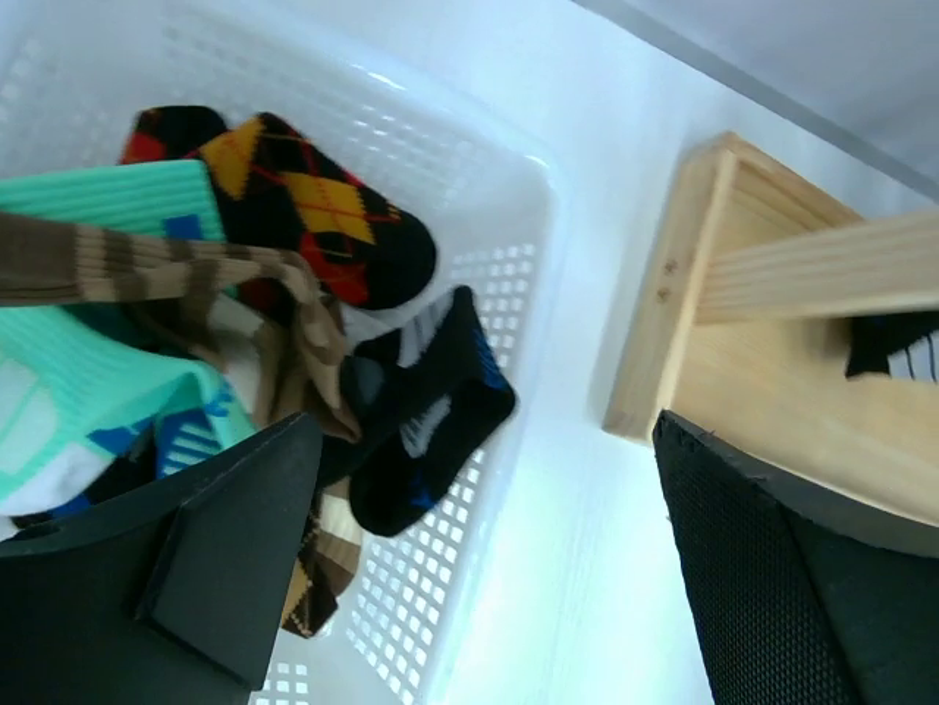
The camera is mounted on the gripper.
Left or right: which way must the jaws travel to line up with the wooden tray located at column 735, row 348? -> Right, as far as I can tell.
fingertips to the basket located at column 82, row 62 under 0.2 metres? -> no
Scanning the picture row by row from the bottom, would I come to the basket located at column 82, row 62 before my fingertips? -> No.
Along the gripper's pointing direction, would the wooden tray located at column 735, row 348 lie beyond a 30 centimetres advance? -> no
